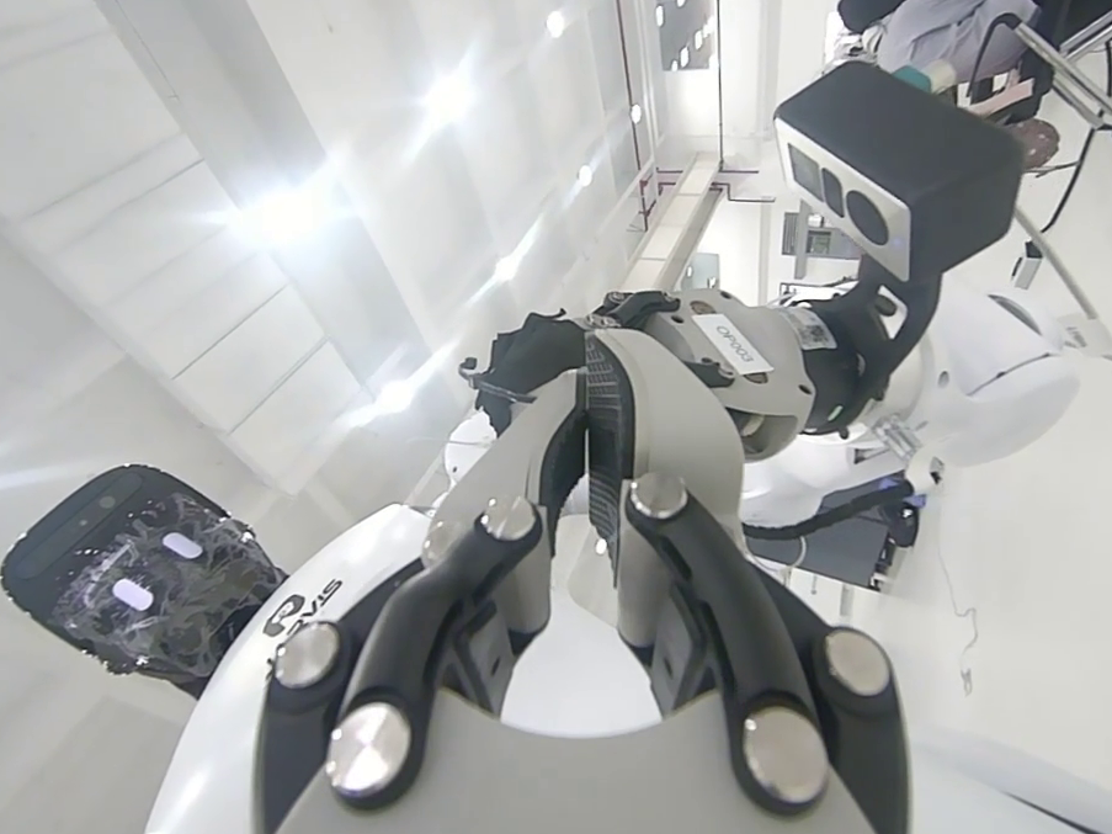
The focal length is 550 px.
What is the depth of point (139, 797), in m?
3.105
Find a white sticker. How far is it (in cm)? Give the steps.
Pixel: (738, 351)
Edges: (703, 314), (757, 372)
Apparent size = √((757 - 703)² + (372 - 314)²) = 79 px
Physical size ≈ 3.2 cm
Depth = focal length × physical size / apparent size = 550 × 3.2 / 79 = 22.3 cm
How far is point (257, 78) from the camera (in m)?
2.949
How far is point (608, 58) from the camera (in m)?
5.707
